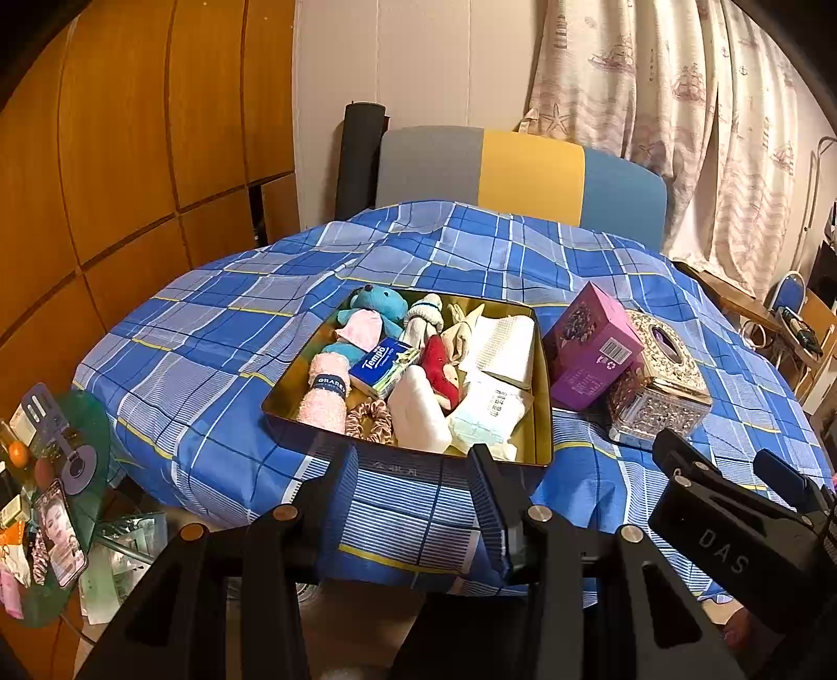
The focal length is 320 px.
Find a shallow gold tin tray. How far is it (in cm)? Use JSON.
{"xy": [542, 419], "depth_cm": 30.3}
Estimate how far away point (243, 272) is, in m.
0.682
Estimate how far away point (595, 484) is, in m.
0.257
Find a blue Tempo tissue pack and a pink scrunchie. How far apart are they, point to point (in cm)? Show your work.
Blue Tempo tissue pack: pixel (385, 366), depth ≈ 36.1 cm
Pink scrunchie: pixel (369, 421), depth ≈ 34.3 cm
Gap in the image plane ≈ 6.1 cm
Depth gap = 36.1 - 34.3 = 1.8 cm
Straight-line distance = sqrt(gap in the image plane^2 + depth gap^2) = sqrt(6.1^2 + 1.8^2) = 6.4 cm
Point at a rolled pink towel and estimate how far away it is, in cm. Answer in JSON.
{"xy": [326, 390], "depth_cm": 31.6}
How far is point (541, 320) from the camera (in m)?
0.513
